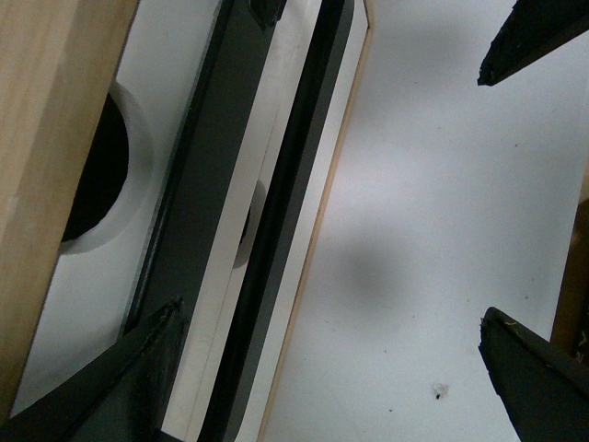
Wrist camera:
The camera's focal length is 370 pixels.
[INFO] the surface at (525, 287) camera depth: 219 millimetres
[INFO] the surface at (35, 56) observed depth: 65 millimetres
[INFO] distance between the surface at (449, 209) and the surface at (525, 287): 64 millimetres
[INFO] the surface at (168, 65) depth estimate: 90 millimetres
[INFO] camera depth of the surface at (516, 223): 225 millimetres
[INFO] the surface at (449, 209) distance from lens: 237 millimetres
